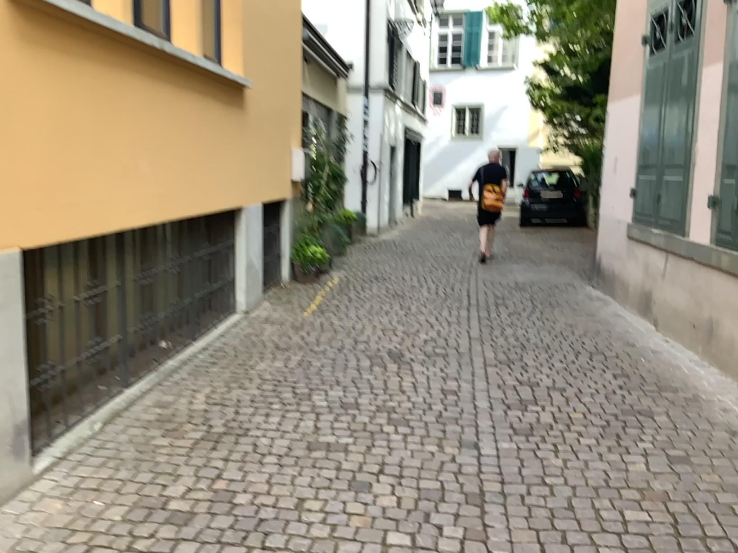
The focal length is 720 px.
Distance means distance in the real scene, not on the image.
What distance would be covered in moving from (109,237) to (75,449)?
1179mm

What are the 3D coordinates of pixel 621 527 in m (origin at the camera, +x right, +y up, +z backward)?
(1.02, -1.01, -2.89)

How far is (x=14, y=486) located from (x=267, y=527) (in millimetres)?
1075

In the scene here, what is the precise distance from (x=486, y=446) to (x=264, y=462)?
3.76 feet

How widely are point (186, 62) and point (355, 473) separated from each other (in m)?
2.99

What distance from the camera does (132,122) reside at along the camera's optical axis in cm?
403

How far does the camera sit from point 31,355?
3251 mm

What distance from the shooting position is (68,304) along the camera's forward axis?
3564 mm

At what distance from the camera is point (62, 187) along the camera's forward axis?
10.7 ft

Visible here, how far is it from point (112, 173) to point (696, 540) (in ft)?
10.6

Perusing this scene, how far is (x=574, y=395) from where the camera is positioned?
4.53 m

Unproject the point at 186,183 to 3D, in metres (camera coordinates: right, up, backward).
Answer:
(-1.24, 0.63, -4.91)

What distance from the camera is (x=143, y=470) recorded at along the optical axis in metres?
3.28

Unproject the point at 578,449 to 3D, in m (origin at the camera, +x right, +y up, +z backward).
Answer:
(1.07, -0.89, -3.67)

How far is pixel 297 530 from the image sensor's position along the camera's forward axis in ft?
9.19

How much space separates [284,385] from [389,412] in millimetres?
765

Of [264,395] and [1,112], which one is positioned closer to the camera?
[1,112]

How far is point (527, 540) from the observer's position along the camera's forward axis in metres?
2.81

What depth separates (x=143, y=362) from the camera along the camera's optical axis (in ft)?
14.6
